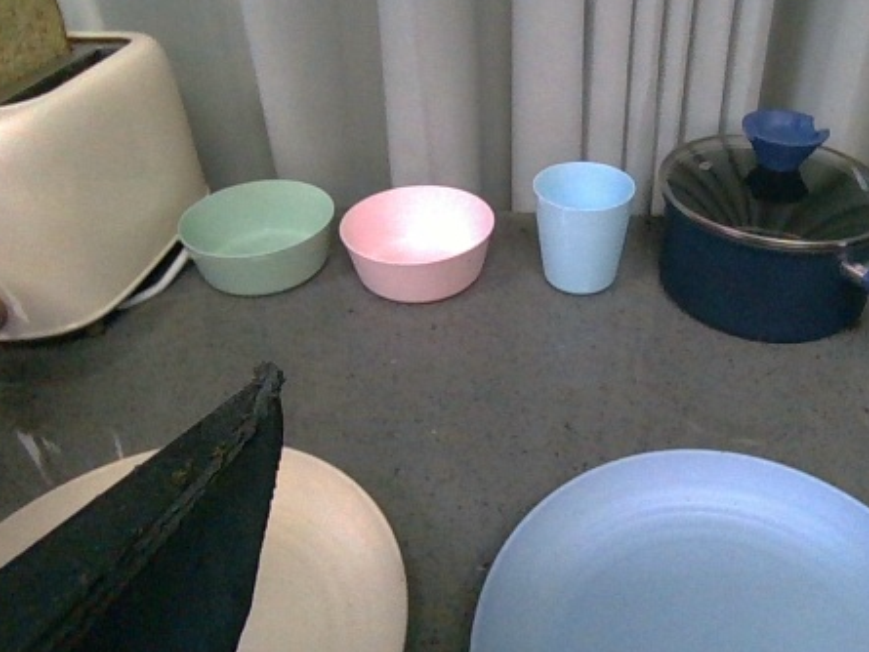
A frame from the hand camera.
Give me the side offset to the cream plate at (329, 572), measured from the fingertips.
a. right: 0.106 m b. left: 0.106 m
b
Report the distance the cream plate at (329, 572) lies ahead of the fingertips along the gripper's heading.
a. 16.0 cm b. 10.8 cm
a
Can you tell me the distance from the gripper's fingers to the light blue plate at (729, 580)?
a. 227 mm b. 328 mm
b
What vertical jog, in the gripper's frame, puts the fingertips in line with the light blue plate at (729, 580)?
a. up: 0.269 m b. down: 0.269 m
b
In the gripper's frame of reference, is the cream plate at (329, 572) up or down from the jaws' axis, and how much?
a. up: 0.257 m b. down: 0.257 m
b
